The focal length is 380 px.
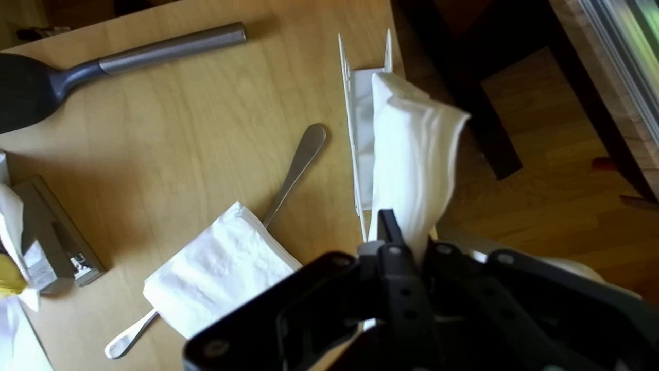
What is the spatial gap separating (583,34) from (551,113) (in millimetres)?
827

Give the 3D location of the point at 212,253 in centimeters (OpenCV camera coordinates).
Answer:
(-13.1, 7.2, 41.6)

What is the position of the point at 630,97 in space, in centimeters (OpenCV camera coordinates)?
(32.0, -9.7, 40.5)

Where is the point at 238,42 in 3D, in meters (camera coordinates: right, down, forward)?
(-0.101, -0.157, 0.407)

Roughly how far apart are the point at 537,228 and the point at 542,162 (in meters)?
0.21

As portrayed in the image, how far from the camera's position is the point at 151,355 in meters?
0.47

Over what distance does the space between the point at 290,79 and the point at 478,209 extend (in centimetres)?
94.0

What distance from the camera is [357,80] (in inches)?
16.27

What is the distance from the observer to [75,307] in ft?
1.55

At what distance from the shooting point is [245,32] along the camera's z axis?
0.40 m

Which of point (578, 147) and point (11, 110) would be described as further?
point (578, 147)

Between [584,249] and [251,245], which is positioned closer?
[251,245]

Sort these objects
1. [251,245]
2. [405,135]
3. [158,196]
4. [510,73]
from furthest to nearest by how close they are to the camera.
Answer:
1. [510,73]
2. [158,196]
3. [251,245]
4. [405,135]

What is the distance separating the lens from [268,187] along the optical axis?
435 millimetres

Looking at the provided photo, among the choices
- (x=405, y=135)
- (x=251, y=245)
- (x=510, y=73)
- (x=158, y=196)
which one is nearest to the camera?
(x=405, y=135)

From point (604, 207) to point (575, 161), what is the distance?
17.1cm

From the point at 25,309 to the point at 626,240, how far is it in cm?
147.1

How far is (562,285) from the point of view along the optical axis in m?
0.11

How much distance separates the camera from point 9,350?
48.0cm

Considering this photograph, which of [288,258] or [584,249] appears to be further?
[584,249]

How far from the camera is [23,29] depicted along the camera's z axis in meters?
1.12

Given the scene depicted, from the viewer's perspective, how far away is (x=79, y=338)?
1.564ft

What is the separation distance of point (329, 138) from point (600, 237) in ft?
3.75
